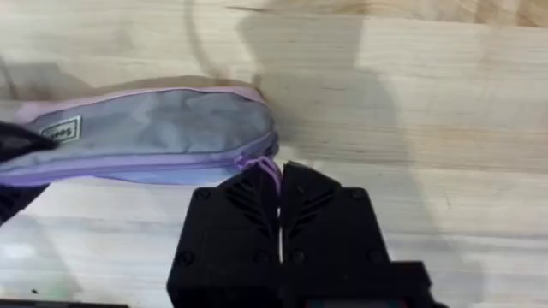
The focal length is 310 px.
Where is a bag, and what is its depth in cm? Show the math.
Pixel: (174, 135)
Opposite edges: (48, 138), (276, 134)
Span in pixels = √((276 - 48)² + (138 - 134)²) = 228 px
Actual span ≈ 17.5 cm
Distance from the camera = focal length · actual span / span in pixels = 310 · 17.5 / 228 = 23.8 cm
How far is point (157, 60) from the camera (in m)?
0.267
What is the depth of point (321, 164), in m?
0.316
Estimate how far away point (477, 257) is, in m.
0.376
